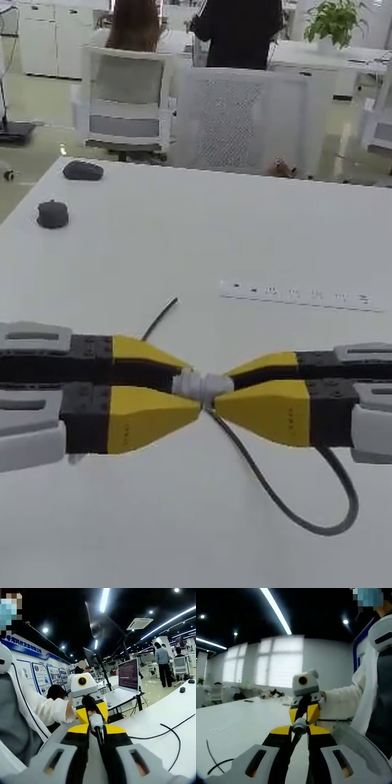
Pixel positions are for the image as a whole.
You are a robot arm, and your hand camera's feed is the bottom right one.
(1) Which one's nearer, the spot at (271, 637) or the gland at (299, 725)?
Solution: That would be the gland at (299, 725).
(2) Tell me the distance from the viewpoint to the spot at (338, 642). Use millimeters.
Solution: The depth is 2319 mm.
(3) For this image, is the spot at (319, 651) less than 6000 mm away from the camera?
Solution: Yes.
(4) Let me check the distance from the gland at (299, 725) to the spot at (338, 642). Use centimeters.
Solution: Close to 302.3 cm.
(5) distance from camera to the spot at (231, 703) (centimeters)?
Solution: Its depth is about 102.0 cm.
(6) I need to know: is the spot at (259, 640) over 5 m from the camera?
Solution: No.
